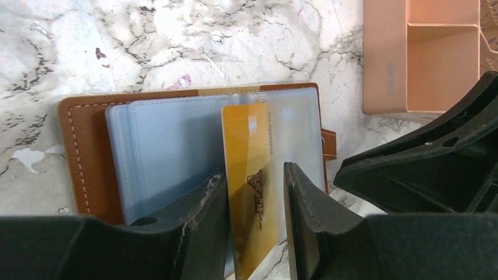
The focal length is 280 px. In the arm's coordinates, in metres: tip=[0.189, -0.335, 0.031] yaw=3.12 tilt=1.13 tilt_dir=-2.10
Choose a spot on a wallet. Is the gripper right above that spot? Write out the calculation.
Wallet: pixel (93, 156)
Where the gripper would land: (260, 168)
Error right in the picture ≈ -0.074 m
Error up in the picture ≈ 0.008 m
Picture right, in the arm's axes = (cos(yaw), sin(yaw)) = (cos(3.12), sin(3.12)) = (-1.000, 0.022)
Picture up, in the arm's axes = (-sin(yaw), cos(yaw)) = (-0.022, -1.000)
Move = error right × picture right + error up × picture up = -0.074 × (-1.000, 0.022) + 0.008 × (-0.022, -1.000) = (0.074, -0.010) m
New position = tip + move = (0.189, -0.335) + (0.074, -0.010) = (0.263, -0.345) m
Distance to move = √(0.074² + (-0.010)²) = 0.075 m
Lined up (within 0.02 m)? 0.075 ≥ 0.02, so no
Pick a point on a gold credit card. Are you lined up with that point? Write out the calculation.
Gold credit card: pixel (246, 137)
Where the gripper would land: (260, 168)
Error right in the picture ≈ -0.014 m
Error up in the picture ≈ 0.017 m
Picture right, in the arm's axes = (cos(yaw), sin(yaw)) = (cos(3.12), sin(3.12)) = (-1.000, 0.022)
Picture up, in the arm's axes = (-sin(yaw), cos(yaw)) = (-0.022, -1.000)
Move = error right × picture right + error up × picture up = -0.014 × (-1.000, 0.022) + 0.017 × (-0.022, -1.000) = (0.014, -0.017) m
New position = tip + move = (0.189, -0.335) + (0.014, -0.017) = (0.203, -0.352) m
Distance to move = √(0.014² + (-0.017)²) = 0.022 m
Lined up (within 0.02 m)? 0.022 ≥ 0.02, so no
